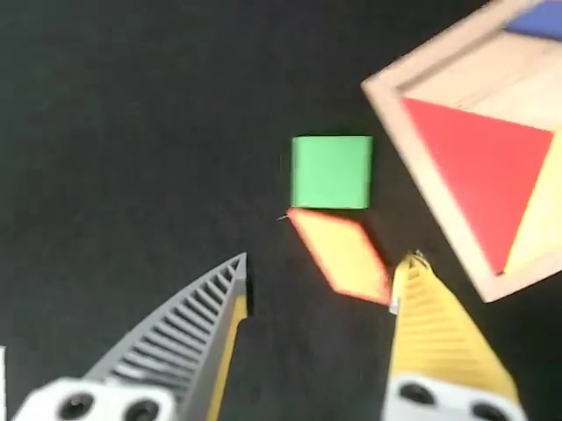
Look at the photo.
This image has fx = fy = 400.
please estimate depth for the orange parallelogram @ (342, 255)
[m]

0.194

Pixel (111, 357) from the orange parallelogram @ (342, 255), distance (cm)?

12.9

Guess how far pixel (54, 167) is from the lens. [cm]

23.8

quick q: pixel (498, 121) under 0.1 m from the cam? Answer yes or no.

No.

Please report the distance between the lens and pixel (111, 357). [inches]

3.3

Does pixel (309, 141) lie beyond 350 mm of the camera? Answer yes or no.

No.

